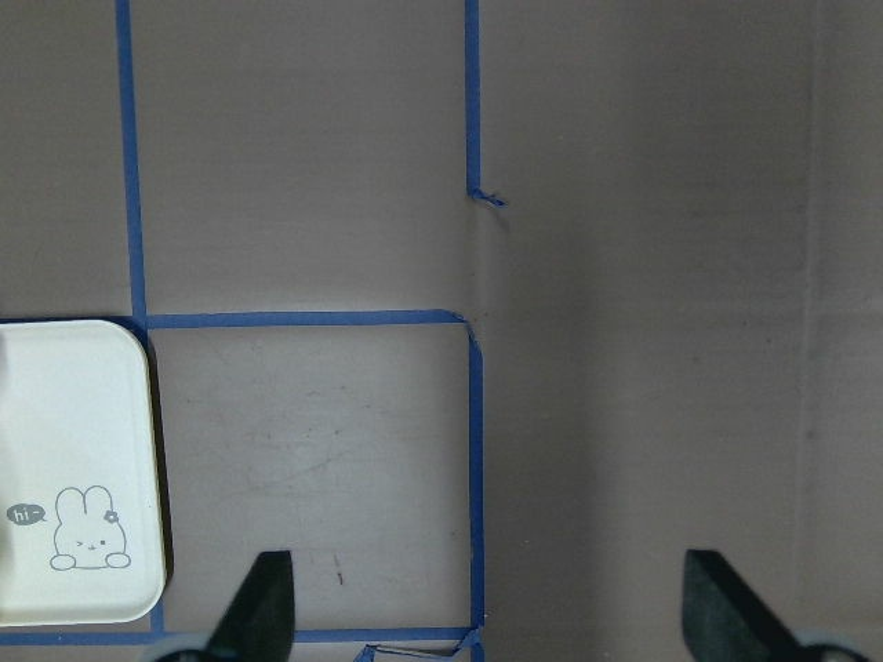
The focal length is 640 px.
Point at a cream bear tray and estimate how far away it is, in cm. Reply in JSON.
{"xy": [80, 527], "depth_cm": 47.1}
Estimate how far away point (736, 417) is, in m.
0.470
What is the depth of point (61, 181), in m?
0.447
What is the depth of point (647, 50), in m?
0.444
